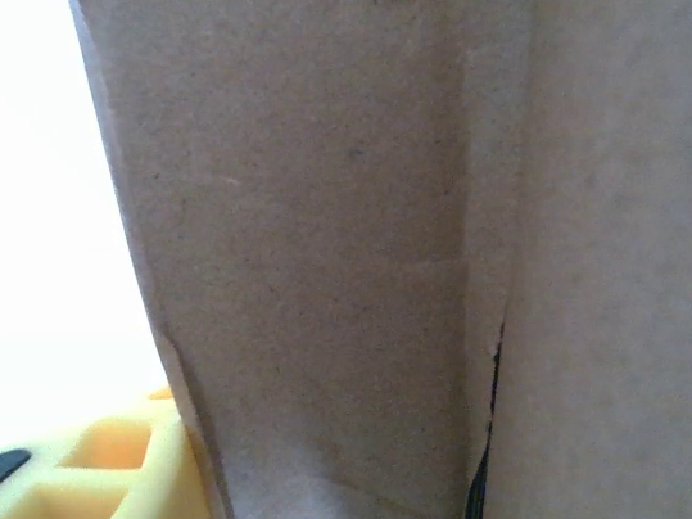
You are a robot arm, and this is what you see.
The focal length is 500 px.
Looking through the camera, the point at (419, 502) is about 3.0 in away.
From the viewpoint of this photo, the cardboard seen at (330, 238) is 2.4 in away.
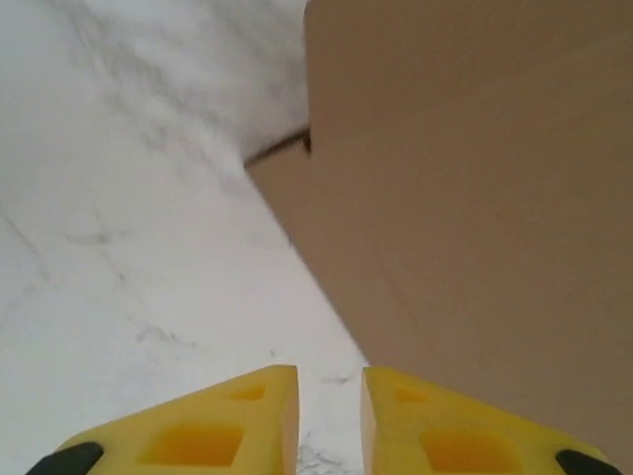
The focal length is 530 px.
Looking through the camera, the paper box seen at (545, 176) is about 5.0 in away.
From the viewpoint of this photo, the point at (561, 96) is 4.5 in away.
